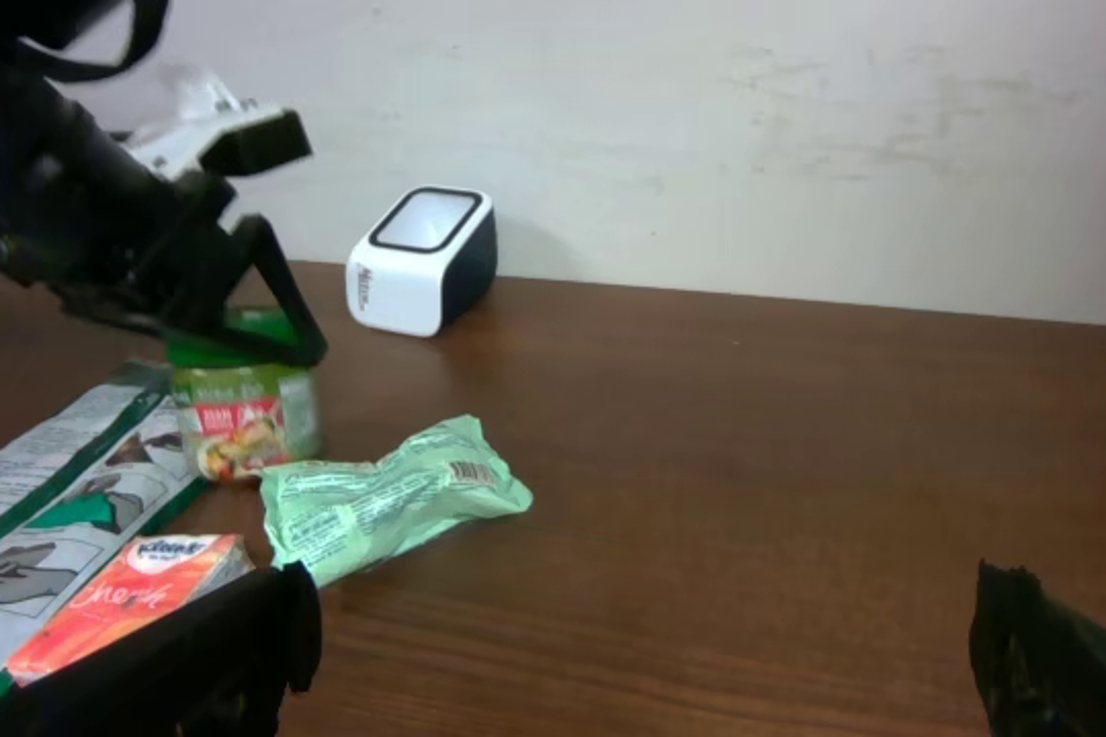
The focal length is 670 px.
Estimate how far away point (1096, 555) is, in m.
0.34
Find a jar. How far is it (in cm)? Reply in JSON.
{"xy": [248, 418], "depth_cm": 34.1}
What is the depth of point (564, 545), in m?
0.34
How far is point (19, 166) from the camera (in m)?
0.25
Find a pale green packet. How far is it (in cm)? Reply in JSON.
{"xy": [353, 512], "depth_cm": 29.9}
